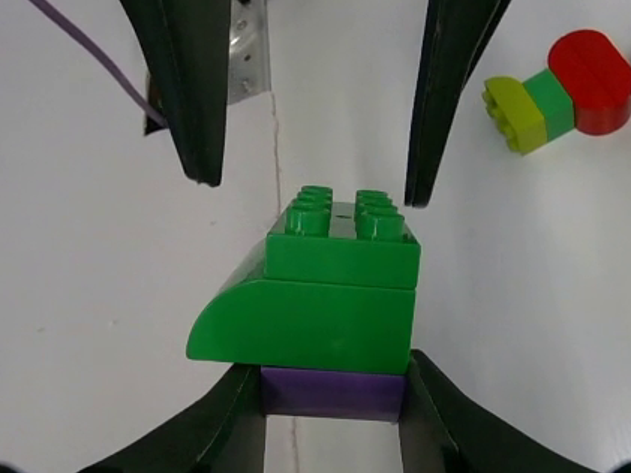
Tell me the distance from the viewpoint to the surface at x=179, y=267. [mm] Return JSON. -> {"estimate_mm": 479}
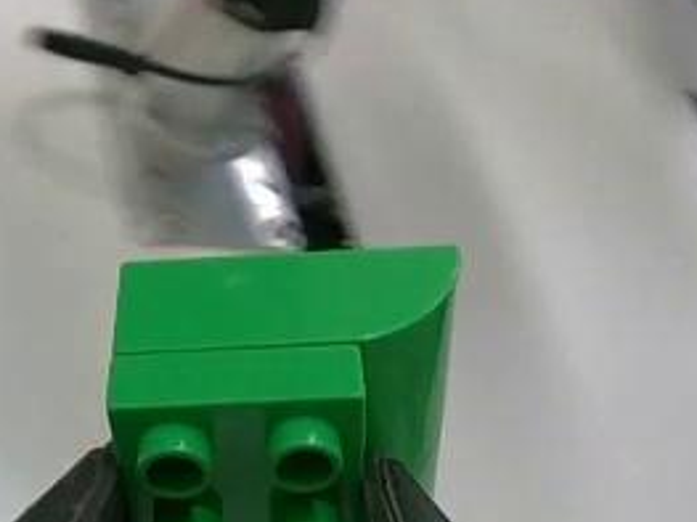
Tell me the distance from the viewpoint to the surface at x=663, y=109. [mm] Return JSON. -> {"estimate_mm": 819}
